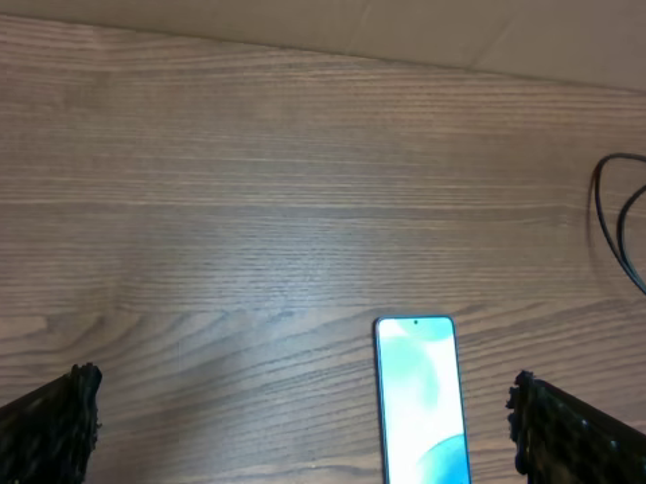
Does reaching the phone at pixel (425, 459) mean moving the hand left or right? right
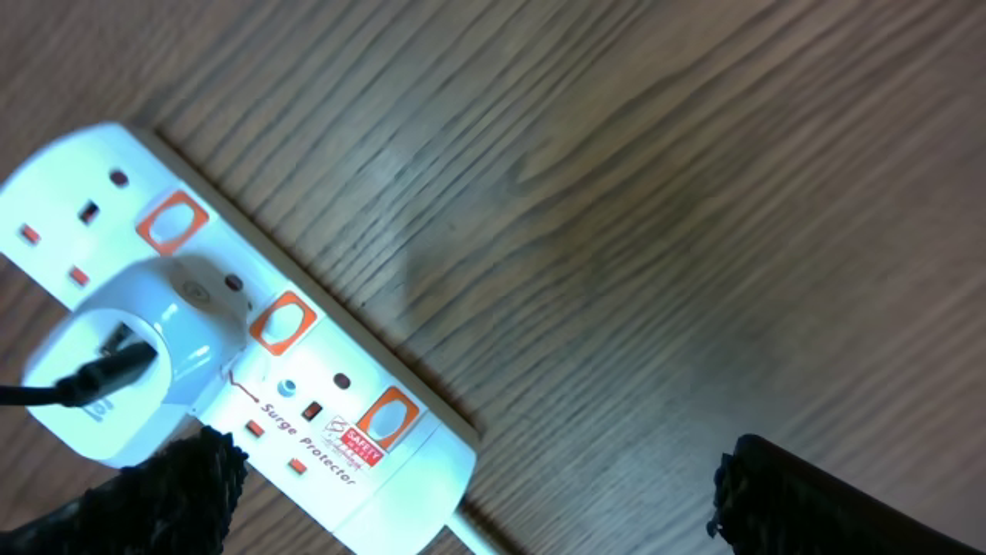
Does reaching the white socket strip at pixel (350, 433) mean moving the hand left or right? left
